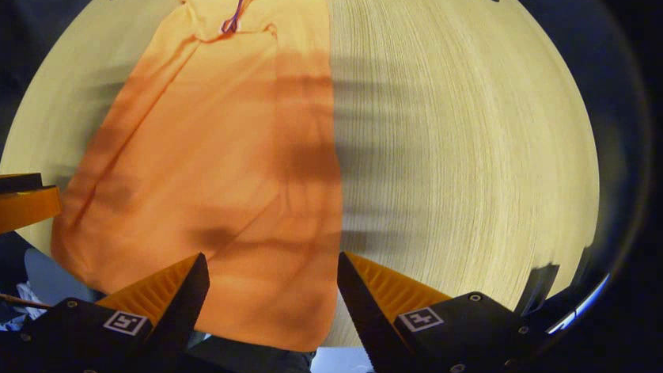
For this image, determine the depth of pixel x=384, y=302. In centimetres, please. 10.3
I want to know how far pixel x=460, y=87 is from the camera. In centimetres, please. 24.0
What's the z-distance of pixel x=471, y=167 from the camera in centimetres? 22.2
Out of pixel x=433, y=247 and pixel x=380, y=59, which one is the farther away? pixel x=380, y=59
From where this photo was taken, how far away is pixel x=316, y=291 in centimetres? 19.2
